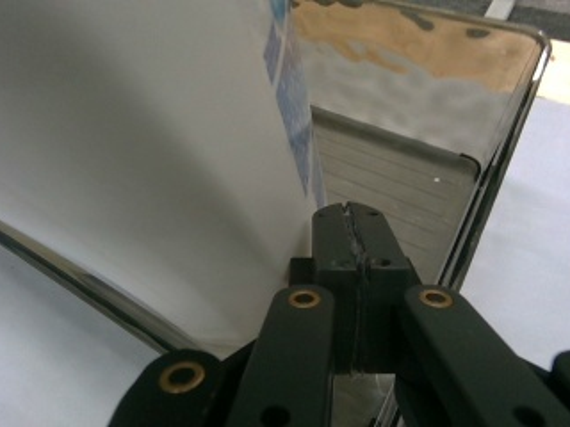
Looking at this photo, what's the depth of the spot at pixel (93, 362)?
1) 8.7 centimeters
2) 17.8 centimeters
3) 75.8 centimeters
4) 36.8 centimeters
2)
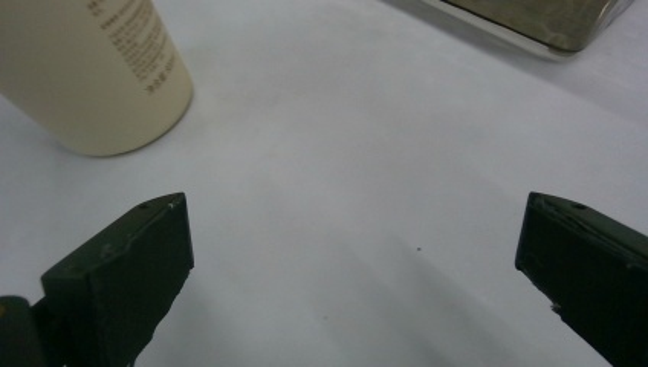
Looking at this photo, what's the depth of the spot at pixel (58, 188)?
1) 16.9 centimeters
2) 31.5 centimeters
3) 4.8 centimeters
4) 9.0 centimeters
1)
